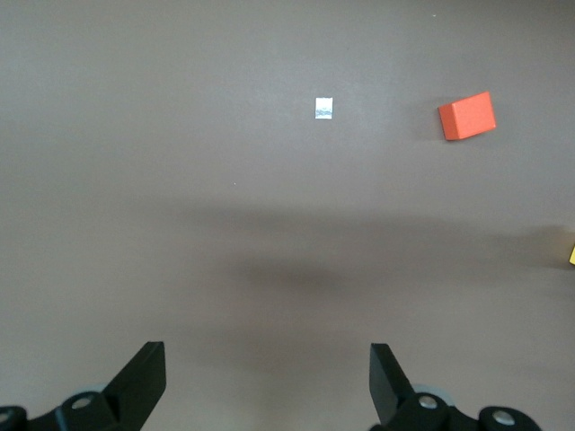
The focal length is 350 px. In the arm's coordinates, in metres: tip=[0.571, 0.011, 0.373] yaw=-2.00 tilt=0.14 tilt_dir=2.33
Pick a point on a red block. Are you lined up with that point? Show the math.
Red block: at (468, 117)
Where the gripper would land: (296, 205)
Error right in the picture ≈ 0.228 m
Error up in the picture ≈ 0.122 m
Picture right, in the arm's axes = (cos(yaw), sin(yaw)) = (cos(-2.00), sin(-2.00)) = (-0.416, -0.909)
Picture up, in the arm's axes = (-sin(yaw), cos(yaw)) = (0.909, -0.416)
Move = error right × picture right + error up × picture up = 0.228 × (-0.416, -0.909) + 0.122 × (0.909, -0.416) = (0.016, -0.258) m
New position = tip + move = (0.571, 0.011) + (0.016, -0.258) = (0.587, -0.247) m
Length of the move = √(0.016² + (-0.258)²) = 0.258 m
Lined up (within 0.02 m)? 0.258 ≥ 0.02, so no
